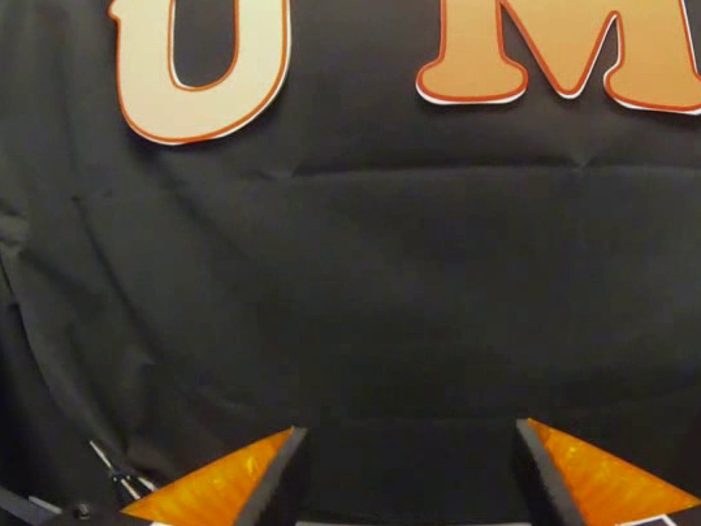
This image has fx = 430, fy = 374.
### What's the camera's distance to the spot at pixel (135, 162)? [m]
0.552 meters

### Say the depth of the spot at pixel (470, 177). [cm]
45.3 centimeters

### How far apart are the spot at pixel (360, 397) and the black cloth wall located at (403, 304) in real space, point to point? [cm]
18.4 centimeters

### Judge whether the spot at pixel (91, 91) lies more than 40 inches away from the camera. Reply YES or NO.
NO

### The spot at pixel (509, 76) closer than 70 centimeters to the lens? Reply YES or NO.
YES

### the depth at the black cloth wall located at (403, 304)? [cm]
52.2 centimeters

